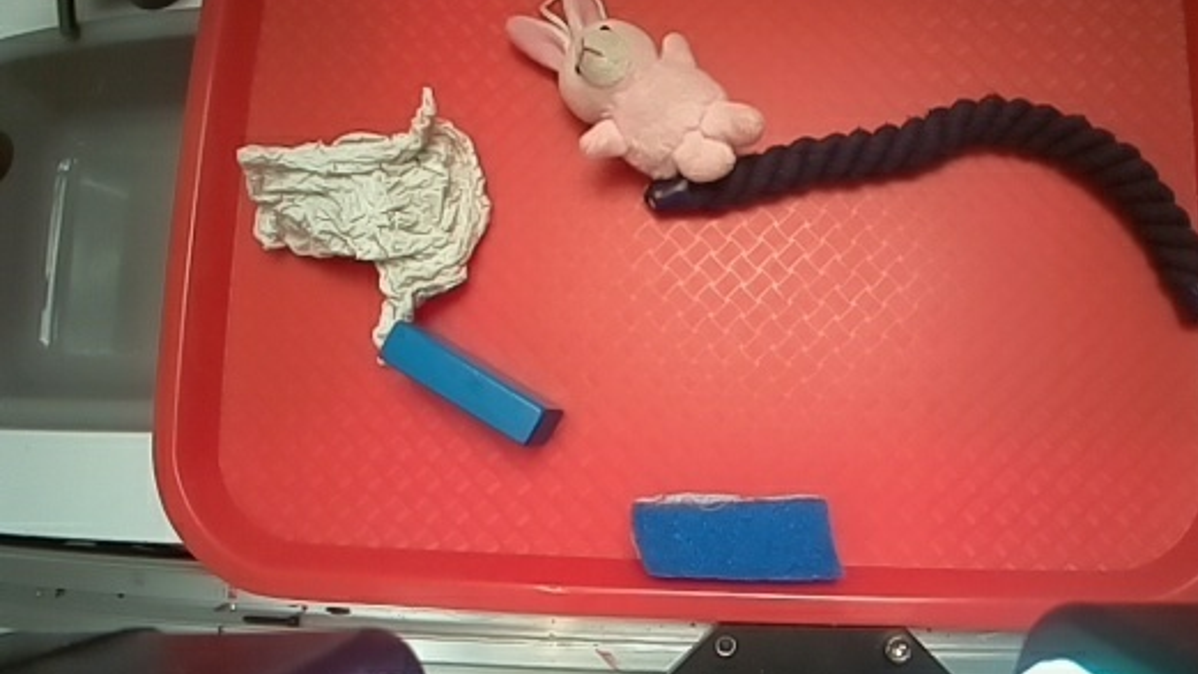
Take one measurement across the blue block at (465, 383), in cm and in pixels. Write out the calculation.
Actual size: about 6.5 cm
Edge pixels: (387, 336), (548, 434)
Size in pixels = sqrt((548 - 387)^2 + (434 - 336)^2) = 188 px
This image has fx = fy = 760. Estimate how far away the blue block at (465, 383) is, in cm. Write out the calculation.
Depth = focal length * actual size / size in pixels = 760 * 6.5 / 188 = 26.3 cm
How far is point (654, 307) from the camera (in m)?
0.28
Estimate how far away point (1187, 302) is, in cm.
26.9
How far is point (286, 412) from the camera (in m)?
0.29
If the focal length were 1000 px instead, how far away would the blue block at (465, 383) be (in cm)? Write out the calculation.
Depth = focal length * actual size / size in pixels = 1000 * 6.5 / 188 = 34.6 cm
